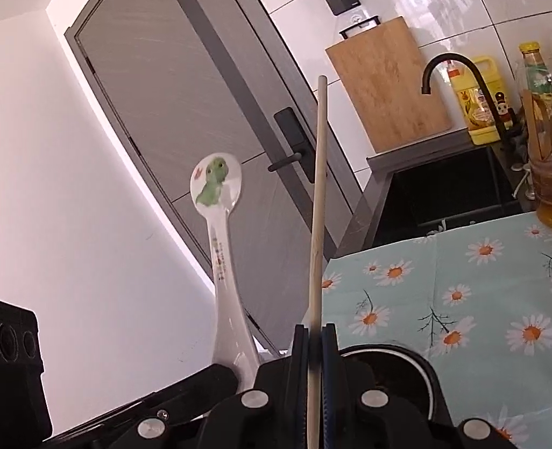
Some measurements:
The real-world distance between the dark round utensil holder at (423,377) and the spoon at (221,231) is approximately 0.133 metres.
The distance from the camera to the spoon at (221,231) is 0.159 metres.
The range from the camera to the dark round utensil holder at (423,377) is 0.155 metres.
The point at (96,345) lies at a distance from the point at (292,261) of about 0.939 metres.
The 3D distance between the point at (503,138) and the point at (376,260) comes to 0.498 metres.
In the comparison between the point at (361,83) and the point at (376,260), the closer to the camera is the point at (376,260).
